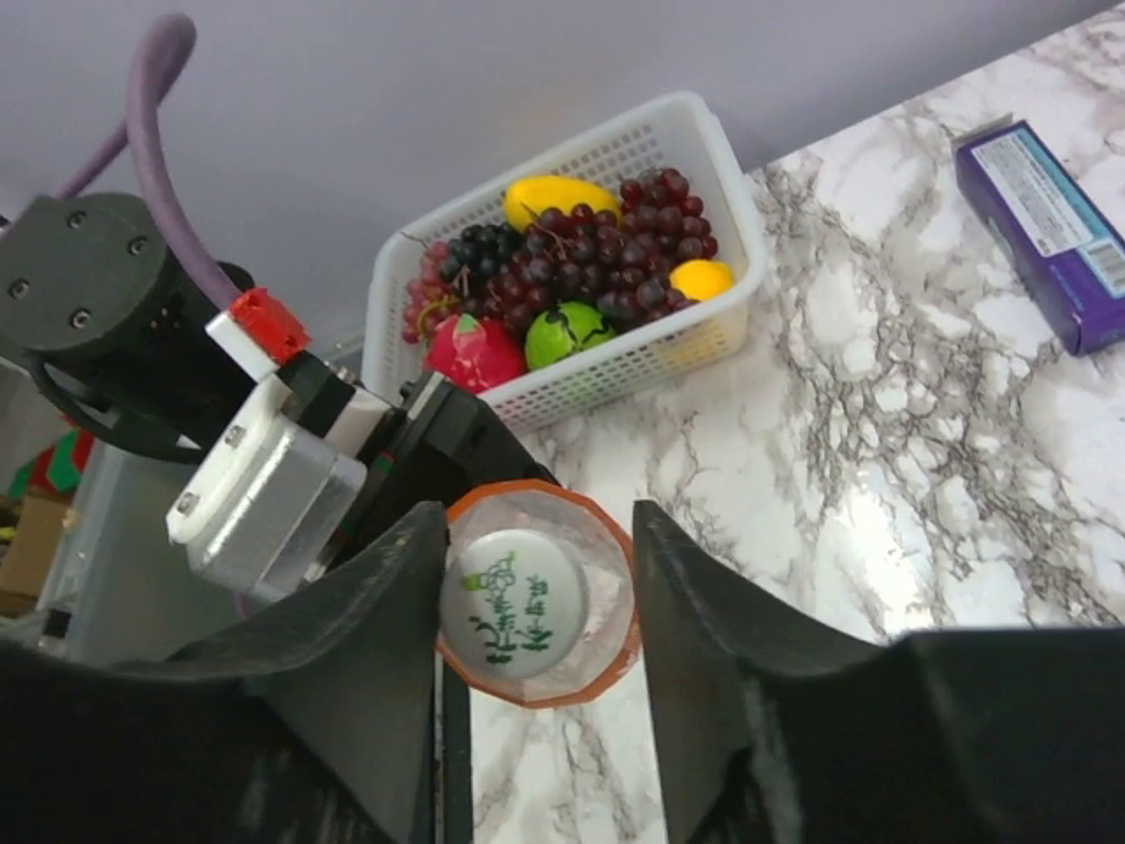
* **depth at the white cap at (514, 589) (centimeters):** 13.6
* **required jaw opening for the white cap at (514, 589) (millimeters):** 29
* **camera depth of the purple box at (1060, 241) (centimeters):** 45.1
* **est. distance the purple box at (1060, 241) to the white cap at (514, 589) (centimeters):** 48.6
